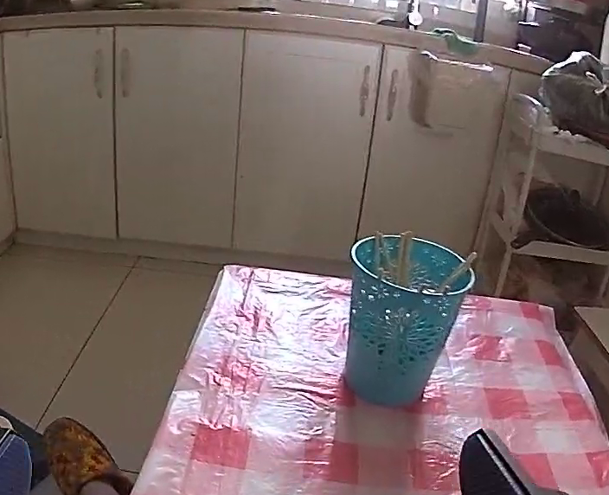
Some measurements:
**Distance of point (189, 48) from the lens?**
~137 cm

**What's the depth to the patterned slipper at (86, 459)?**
~80 cm

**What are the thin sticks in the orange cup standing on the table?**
The cup is actually teal blue rather than orange, and the sticks in it look like thin, pale wooden sticks.

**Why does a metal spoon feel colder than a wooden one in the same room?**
Metal conducts heat away from your hand faster than wood does, so it feels colder even at the same temperature.

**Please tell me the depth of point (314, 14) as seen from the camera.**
~174 cm

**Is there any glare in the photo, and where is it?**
Yes, bright light reflects off the shiny plastic tablecloth, leaving pale glare on it.

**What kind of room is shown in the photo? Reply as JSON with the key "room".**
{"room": "kitchen"}

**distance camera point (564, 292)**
~137 cm

